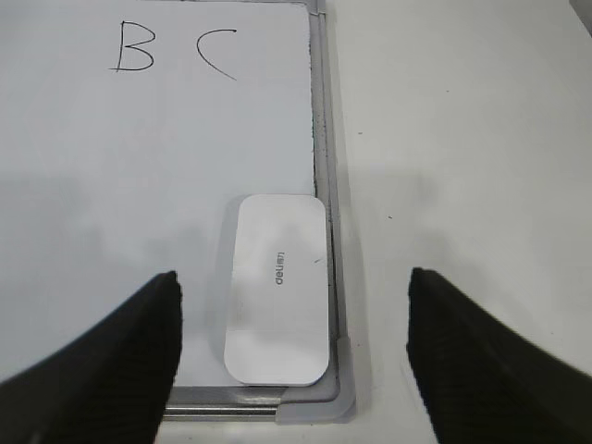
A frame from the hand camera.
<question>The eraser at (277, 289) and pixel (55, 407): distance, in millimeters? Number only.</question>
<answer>221</answer>
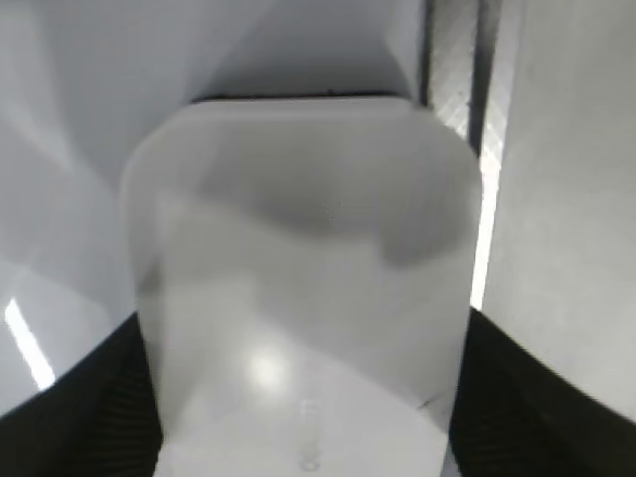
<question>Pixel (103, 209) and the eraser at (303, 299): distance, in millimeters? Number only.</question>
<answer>56</answer>
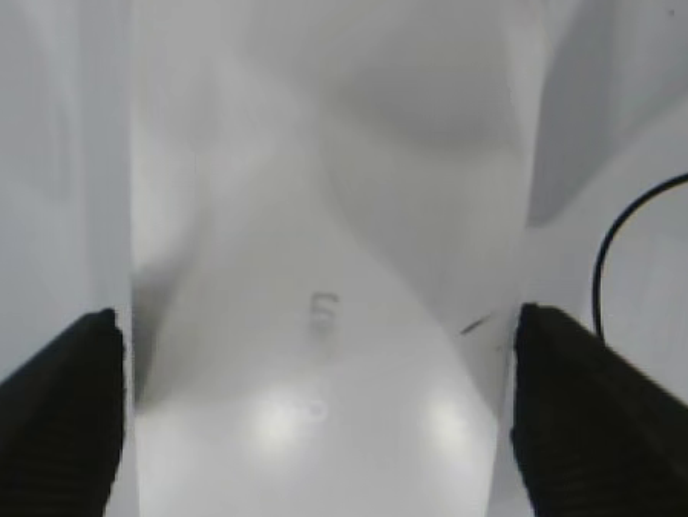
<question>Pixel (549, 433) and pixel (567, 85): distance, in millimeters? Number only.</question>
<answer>65</answer>
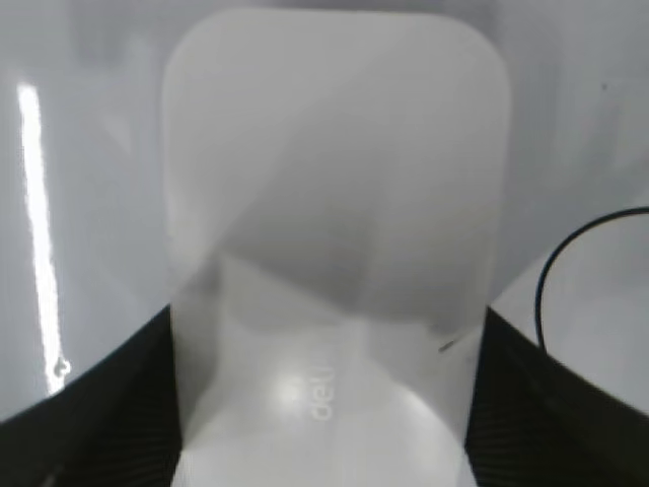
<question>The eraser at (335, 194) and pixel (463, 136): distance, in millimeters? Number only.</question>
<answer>25</answer>
